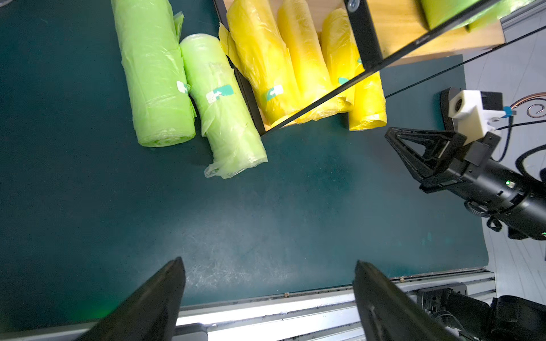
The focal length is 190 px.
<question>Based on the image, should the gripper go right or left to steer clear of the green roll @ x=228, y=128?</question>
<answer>right</answer>
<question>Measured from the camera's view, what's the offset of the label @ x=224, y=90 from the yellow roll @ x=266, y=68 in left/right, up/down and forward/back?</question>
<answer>left: 4.2cm; down: 2.7cm; back: 1.3cm</answer>
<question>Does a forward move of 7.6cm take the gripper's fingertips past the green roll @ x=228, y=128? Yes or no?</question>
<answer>no</answer>
